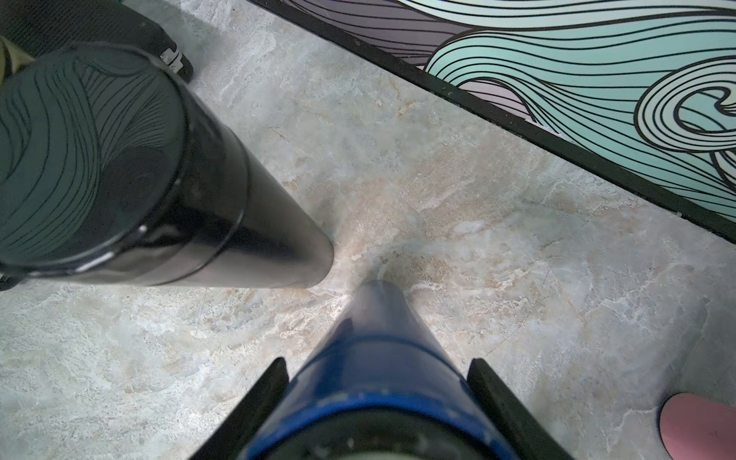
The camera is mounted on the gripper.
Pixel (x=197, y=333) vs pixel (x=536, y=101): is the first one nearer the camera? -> yes
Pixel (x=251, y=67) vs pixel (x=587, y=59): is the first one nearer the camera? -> no
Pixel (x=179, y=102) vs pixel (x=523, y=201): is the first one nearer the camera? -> yes
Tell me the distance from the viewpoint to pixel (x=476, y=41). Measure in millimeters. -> 295 mm
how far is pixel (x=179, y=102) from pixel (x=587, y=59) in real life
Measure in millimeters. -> 349 mm
